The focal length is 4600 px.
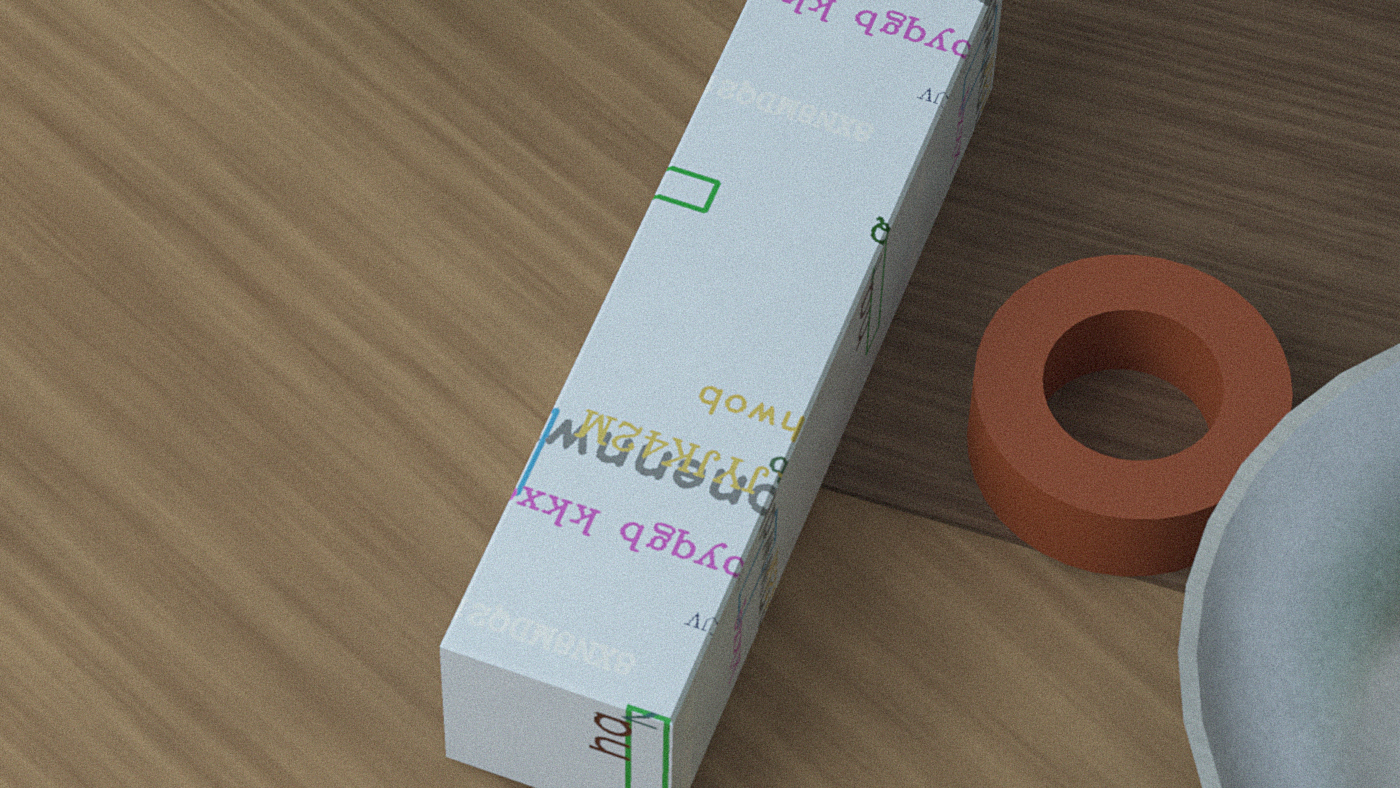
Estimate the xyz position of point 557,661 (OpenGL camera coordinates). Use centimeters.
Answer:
(-2.3, -4.4, -75.5)

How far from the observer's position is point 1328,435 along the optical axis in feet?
2.563

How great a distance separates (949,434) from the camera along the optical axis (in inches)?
32.55

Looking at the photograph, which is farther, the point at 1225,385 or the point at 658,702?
the point at 1225,385

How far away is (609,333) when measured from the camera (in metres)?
0.791

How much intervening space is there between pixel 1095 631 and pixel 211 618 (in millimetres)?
155

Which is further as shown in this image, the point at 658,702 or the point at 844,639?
the point at 844,639

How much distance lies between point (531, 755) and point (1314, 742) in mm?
133

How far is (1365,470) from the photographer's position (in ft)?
2.593

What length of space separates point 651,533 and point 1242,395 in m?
0.114

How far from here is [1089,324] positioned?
0.821m

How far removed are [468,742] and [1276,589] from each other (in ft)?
0.458

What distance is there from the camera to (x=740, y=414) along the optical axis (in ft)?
2.566

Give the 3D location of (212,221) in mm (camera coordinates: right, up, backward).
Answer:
(-90, 32, -852)

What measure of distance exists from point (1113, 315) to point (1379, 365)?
0.189ft

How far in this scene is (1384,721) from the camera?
79.0 cm

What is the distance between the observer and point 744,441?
77.9 centimetres

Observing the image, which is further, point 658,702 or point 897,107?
point 897,107

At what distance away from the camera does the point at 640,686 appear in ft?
2.468

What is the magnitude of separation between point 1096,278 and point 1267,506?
6.7 centimetres

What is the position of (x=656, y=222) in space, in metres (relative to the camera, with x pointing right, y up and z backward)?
(-0.008, 0.030, -0.804)
